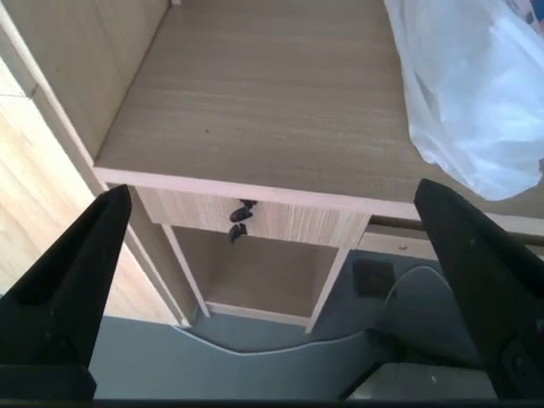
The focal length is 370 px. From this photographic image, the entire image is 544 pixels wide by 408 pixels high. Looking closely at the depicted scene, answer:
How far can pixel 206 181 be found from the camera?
38.8 centimetres

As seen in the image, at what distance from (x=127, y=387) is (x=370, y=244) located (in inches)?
29.98

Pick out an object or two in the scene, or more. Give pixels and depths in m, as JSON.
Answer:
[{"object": "drawer handle", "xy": [240, 212], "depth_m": 0.424}]

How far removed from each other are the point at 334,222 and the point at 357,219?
1.07 inches

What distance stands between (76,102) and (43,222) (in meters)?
0.229

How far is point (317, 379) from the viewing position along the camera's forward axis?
0.942 meters

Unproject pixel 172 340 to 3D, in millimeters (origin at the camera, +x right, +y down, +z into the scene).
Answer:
(-269, 370, 971)

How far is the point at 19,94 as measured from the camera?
0.290m

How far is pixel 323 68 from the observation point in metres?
0.493

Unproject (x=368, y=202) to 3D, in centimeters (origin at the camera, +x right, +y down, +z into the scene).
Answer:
(9.7, -0.1, 38.8)

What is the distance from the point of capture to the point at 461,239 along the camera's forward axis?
0.108m

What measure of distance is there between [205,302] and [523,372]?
867 mm

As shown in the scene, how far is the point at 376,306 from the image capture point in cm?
104.4

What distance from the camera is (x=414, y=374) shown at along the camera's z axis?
3.130 ft

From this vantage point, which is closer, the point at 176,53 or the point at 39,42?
the point at 39,42

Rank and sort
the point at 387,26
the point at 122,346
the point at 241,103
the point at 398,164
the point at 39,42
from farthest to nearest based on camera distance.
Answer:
the point at 122,346 > the point at 387,26 > the point at 241,103 > the point at 398,164 > the point at 39,42

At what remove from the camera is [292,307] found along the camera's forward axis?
35.99 inches

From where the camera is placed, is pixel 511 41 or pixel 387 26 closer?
pixel 511 41
